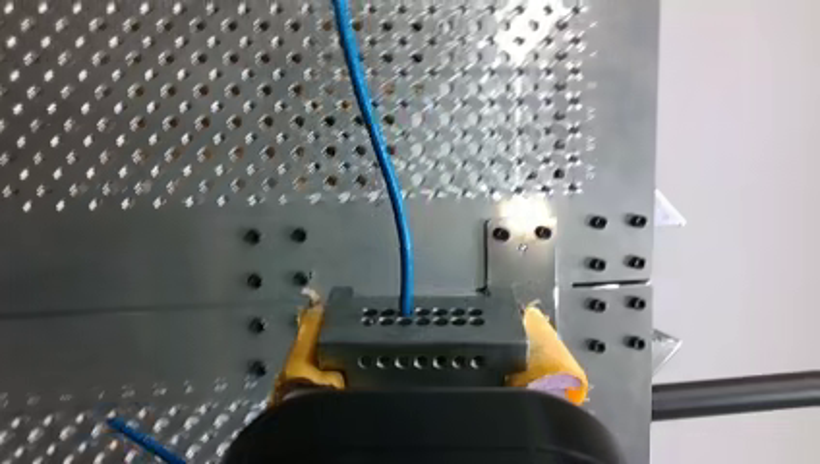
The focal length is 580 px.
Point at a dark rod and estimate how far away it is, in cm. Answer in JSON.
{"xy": [741, 395], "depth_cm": 48.2}
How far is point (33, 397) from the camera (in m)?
0.384
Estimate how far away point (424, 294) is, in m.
0.408
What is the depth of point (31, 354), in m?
0.380
